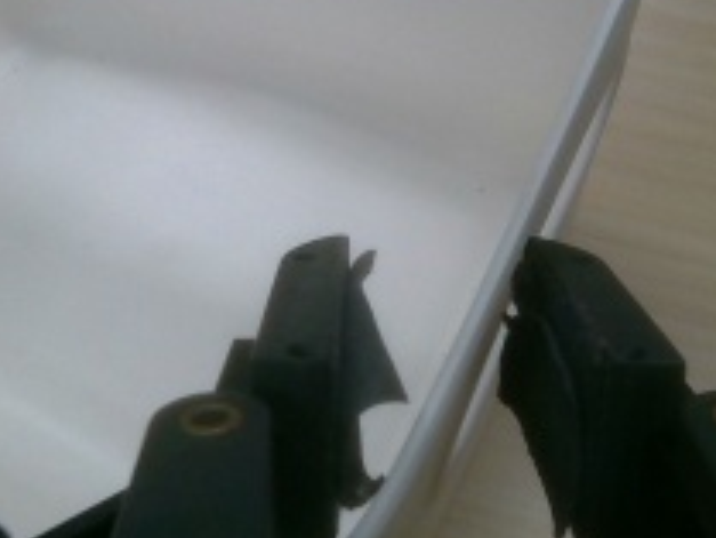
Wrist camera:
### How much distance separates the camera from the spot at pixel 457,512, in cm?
21.0 cm

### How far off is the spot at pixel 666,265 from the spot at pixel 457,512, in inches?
4.1 in

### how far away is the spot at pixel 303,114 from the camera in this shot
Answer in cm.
27.3 cm

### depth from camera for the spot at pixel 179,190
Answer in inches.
10.4 in

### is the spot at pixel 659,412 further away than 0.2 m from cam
nope

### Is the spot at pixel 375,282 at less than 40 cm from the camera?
yep

